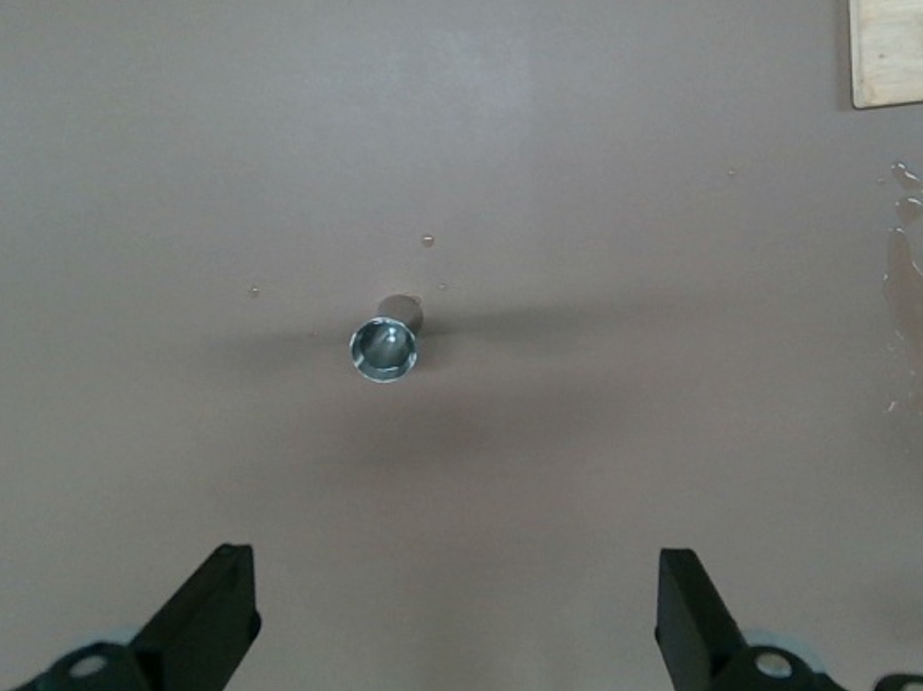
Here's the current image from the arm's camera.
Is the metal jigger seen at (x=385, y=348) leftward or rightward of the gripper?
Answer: left
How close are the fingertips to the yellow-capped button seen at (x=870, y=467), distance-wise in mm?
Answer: Not found
